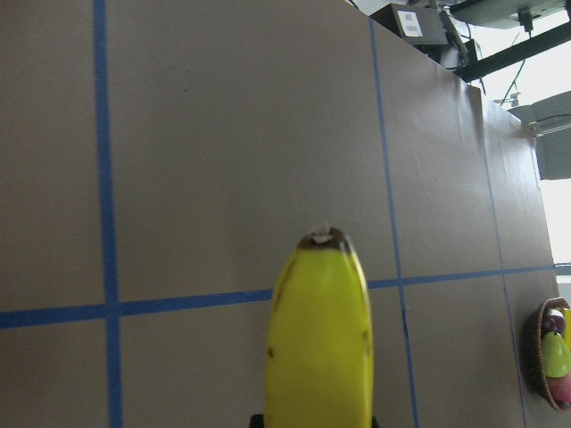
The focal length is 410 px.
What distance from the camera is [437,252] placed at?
0.657 metres

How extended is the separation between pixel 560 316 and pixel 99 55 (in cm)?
99.3

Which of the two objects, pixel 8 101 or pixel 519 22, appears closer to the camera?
pixel 8 101

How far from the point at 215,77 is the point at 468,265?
1.843ft

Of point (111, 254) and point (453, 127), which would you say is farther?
point (453, 127)

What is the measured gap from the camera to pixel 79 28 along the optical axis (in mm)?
311

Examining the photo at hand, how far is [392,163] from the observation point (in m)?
0.602

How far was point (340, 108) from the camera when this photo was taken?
20.94 inches

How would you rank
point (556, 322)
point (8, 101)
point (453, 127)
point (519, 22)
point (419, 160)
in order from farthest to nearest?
1. point (519, 22)
2. point (556, 322)
3. point (453, 127)
4. point (419, 160)
5. point (8, 101)

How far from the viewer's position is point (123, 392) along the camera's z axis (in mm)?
294

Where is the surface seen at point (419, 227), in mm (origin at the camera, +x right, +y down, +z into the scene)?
(204, 18, 630)

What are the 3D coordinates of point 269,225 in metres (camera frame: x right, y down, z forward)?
(-0.016, 0.009, 0.416)

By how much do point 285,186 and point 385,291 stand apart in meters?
0.210

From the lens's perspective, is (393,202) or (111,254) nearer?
(111,254)

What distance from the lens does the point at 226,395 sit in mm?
351

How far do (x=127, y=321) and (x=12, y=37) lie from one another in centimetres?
21.1

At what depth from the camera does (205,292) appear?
353 mm

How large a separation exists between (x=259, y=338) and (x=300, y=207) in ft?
0.478

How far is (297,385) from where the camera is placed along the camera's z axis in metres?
0.115

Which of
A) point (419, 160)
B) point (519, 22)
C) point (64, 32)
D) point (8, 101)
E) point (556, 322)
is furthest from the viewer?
point (519, 22)

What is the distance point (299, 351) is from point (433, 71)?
75.6 cm

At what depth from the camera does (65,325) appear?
0.274m

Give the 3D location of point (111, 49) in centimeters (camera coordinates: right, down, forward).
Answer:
(-13.7, -13.1, 32.6)
